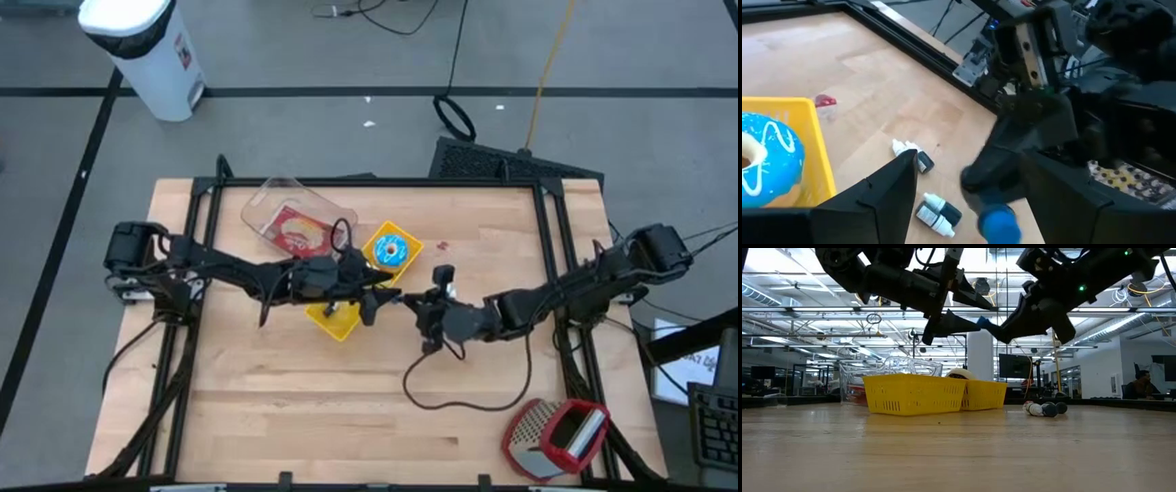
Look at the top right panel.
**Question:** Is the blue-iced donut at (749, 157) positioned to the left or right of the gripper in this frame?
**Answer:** It's left for the blue-iced donut at (749, 157).

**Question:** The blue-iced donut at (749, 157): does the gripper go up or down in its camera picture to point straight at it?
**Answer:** Down, toward the blue-iced donut at (749, 157).

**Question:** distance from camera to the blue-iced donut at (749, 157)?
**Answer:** Estimated at 164 millimetres.

